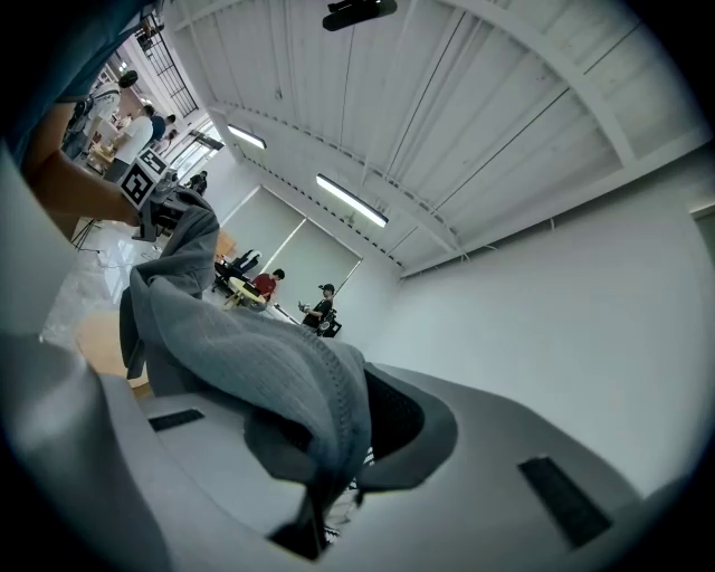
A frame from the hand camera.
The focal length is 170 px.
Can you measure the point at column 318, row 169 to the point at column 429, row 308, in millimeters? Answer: 2760 mm
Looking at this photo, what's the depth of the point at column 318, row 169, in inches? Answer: 97.2 in
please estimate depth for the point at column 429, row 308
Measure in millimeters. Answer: 2050 mm
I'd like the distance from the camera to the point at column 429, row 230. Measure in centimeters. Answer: 189.9 cm
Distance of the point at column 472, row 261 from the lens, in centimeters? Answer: 173.5 cm
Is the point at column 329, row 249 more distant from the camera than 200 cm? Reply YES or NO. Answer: YES
